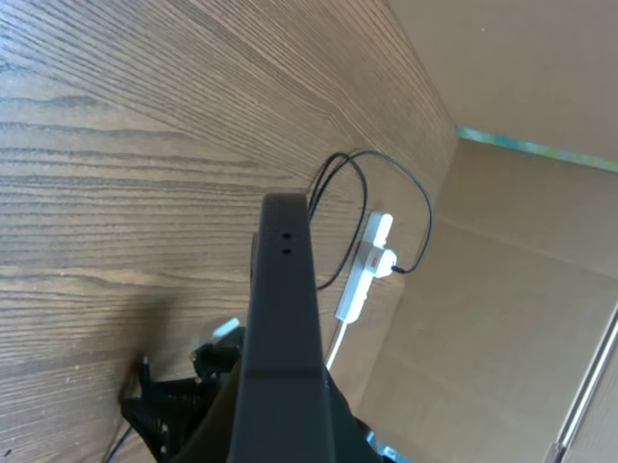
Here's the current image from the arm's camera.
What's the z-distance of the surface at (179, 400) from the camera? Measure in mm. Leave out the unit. 347
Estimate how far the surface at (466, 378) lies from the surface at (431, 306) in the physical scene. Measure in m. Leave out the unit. 0.184
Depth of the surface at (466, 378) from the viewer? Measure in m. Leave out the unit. 1.015
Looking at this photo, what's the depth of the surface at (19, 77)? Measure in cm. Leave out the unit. 22.6
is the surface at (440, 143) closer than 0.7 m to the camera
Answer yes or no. no
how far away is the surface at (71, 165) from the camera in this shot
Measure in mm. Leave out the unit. 267
